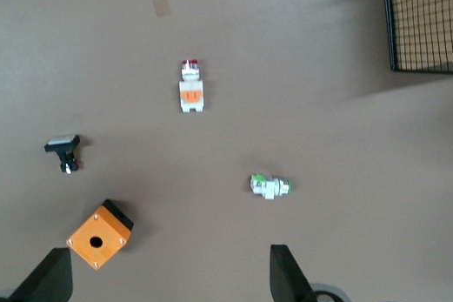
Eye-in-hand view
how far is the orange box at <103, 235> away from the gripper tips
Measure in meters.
approx. 0.431 m

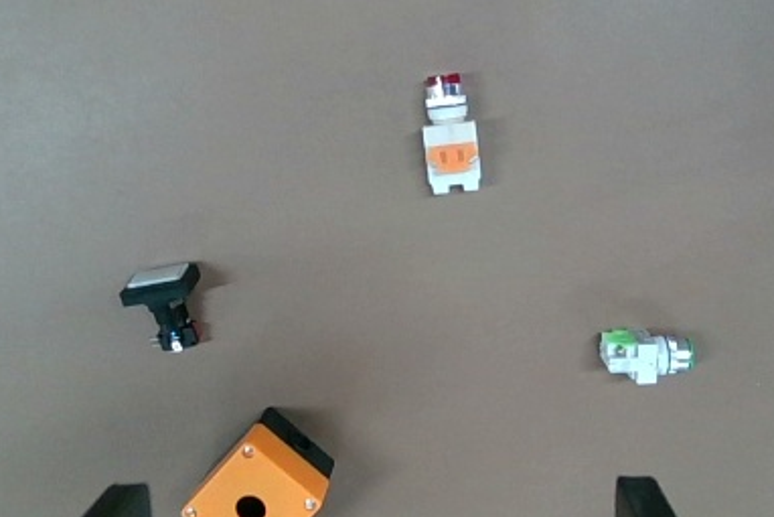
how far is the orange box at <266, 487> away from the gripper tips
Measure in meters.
approx. 0.429 m

